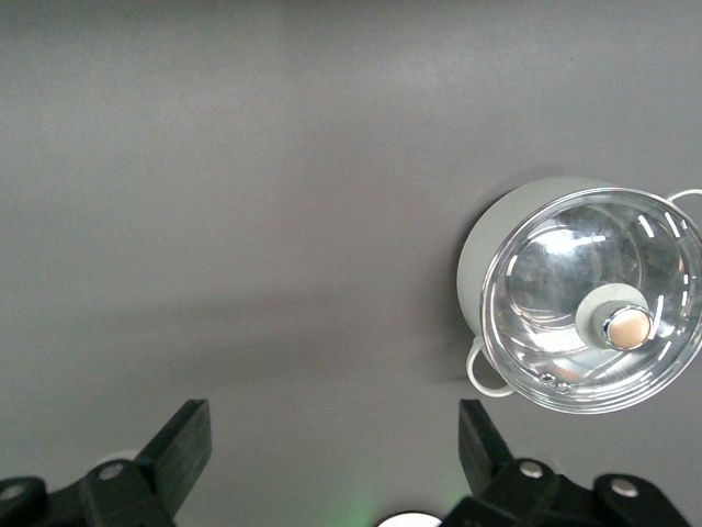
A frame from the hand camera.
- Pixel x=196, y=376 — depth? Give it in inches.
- approx. 24.1 in
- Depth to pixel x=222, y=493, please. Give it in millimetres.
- approx. 661 mm
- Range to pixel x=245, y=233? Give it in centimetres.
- approx. 55.8 cm
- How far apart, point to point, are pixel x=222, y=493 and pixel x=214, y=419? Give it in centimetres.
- approx. 13.2 cm
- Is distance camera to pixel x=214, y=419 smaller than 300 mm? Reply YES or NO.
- NO
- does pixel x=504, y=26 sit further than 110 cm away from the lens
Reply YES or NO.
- NO
